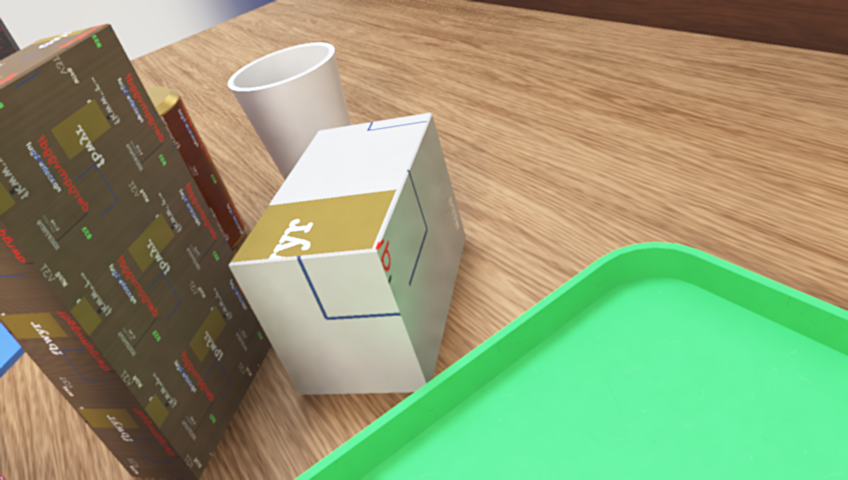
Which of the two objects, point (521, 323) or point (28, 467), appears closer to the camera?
point (521, 323)

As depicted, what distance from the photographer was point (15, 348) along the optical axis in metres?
0.41

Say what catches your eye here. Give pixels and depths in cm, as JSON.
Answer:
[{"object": "box", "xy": [358, 259], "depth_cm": 25.3}]

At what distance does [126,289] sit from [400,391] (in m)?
0.13

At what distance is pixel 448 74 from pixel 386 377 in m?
0.39

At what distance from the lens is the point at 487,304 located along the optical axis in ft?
1.09

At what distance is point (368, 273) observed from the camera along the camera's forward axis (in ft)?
0.84

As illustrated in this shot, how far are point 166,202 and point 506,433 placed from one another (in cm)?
17.5

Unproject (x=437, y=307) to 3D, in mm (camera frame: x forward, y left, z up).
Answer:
(318, -7, -33)

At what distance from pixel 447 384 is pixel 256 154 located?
37.0 cm

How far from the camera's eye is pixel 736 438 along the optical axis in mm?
234

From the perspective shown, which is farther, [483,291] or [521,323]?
[483,291]

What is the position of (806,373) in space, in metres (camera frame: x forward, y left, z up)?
(0.248, -0.147, -0.051)

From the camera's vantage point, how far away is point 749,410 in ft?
0.79

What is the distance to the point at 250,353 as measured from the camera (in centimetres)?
33.2

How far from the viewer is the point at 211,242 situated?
1.013 ft

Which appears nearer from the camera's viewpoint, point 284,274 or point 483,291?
point 284,274

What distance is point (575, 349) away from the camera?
0.947 ft
